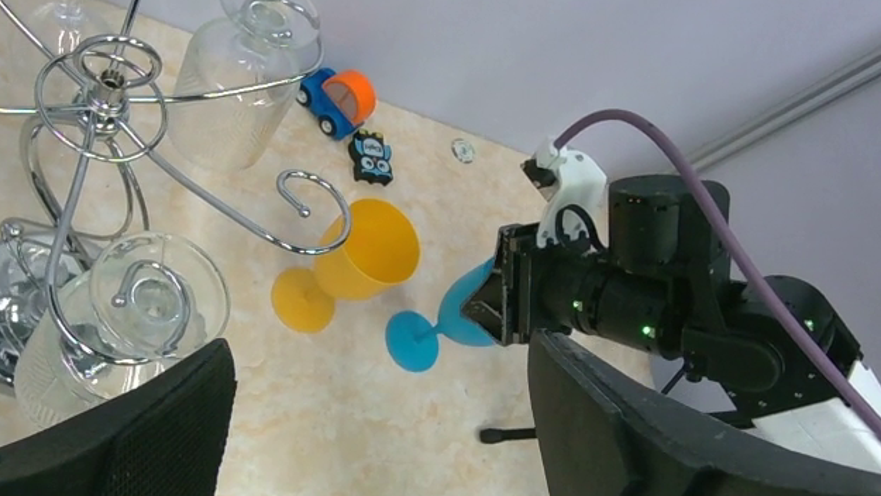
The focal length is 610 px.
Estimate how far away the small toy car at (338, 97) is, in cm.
75.8
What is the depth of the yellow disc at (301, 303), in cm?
65.4
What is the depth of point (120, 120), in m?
0.28
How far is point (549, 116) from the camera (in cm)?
90.8
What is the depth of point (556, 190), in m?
0.45
